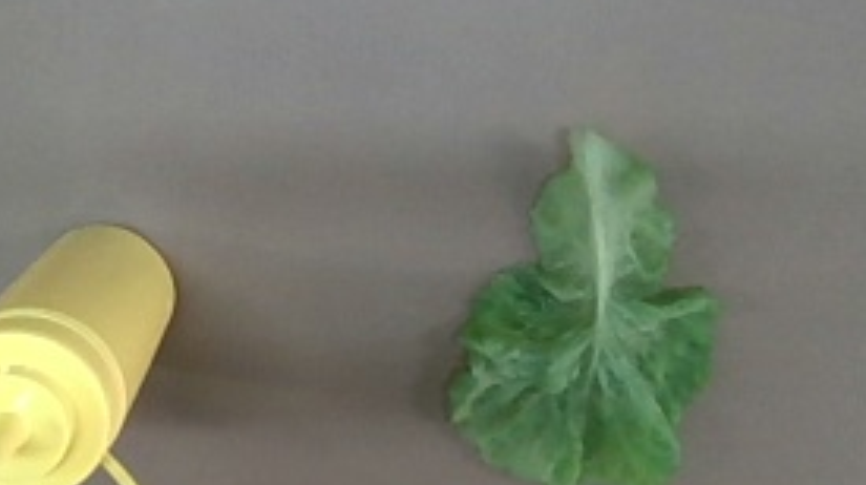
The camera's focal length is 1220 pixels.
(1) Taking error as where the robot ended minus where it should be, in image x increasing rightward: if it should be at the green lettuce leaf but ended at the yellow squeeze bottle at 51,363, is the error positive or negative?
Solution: negative
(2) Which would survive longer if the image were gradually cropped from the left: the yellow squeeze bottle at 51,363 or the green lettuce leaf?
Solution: the green lettuce leaf
